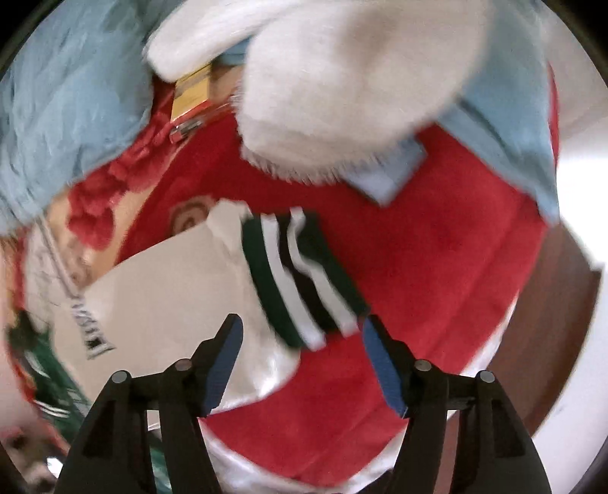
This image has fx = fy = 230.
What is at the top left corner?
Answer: Puffy light blue fabric
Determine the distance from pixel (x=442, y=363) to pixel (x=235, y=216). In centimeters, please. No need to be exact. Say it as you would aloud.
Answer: twenty centimetres
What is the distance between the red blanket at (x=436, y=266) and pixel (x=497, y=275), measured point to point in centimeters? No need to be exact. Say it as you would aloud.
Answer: six centimetres
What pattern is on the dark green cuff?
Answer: White and black stripes
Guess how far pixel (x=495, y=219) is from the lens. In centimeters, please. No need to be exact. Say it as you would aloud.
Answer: fourteen centimetres
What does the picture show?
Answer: A black gripper with blue-lined fingers is over a white garment with a striped green cuff, lying on red fabric among other cloth items.
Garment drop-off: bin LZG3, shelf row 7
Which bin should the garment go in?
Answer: LZG3
